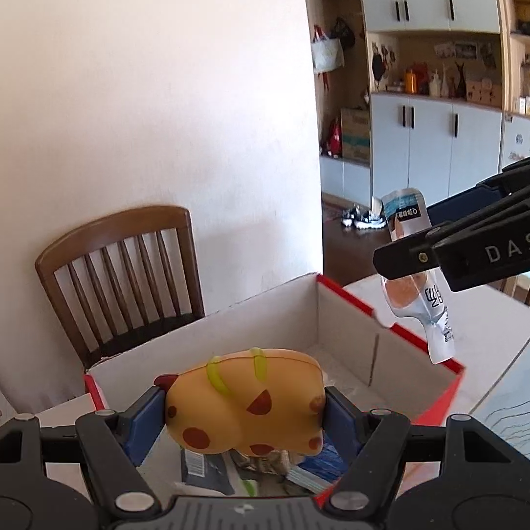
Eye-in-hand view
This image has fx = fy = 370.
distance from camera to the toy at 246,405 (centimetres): 13
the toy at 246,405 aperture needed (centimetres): 4
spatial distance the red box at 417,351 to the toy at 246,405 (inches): 9
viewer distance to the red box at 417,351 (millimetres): 313
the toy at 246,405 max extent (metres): 0.06
